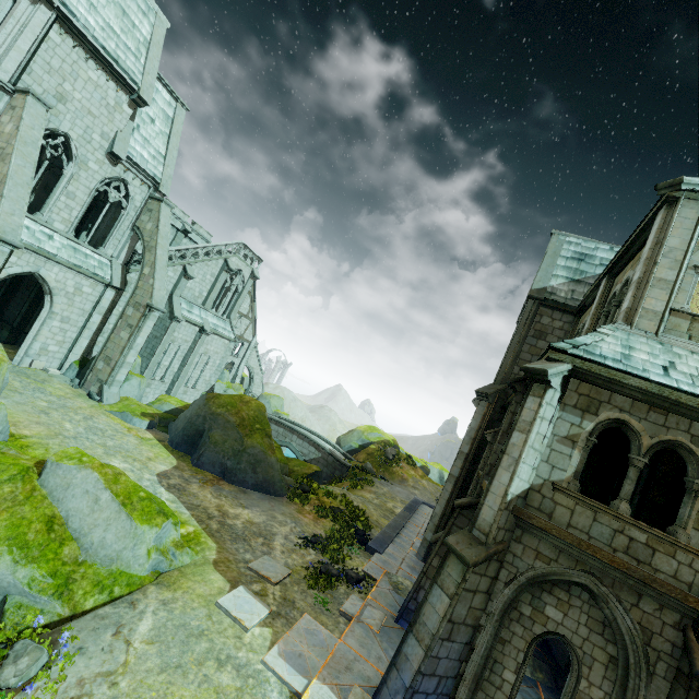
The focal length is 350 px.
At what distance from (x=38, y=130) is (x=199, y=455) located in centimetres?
1541

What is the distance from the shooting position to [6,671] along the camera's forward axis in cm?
535

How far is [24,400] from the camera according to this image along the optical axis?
1452cm

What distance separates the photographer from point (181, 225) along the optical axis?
27281 millimetres

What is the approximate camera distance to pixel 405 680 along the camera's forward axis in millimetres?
6836

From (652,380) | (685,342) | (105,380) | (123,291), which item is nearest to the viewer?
(652,380)

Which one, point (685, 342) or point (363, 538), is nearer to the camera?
point (685, 342)

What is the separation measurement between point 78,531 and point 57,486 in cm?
124

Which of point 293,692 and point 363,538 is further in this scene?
point 363,538

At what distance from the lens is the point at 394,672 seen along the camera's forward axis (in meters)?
7.10

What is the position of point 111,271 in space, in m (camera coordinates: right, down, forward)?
(-13.92, -4.58, 20.48)

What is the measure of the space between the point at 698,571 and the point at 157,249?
24.1 m

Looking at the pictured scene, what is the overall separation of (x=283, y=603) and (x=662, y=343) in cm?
1145

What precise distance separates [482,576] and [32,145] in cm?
2159

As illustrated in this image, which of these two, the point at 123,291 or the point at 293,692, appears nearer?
the point at 293,692

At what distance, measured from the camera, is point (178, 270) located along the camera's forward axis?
2584 centimetres

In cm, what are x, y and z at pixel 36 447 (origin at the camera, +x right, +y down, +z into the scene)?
(-1041, 325, 1162)

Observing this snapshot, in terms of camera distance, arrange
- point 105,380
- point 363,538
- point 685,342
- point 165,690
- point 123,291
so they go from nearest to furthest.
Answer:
point 165,690 < point 685,342 < point 363,538 < point 105,380 < point 123,291

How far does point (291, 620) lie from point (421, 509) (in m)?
19.3

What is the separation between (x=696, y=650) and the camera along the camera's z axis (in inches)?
235

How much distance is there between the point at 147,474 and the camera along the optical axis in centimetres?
1323

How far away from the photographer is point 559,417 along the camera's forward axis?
777cm

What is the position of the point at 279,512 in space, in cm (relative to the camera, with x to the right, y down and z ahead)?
(-308, 713, 1526)
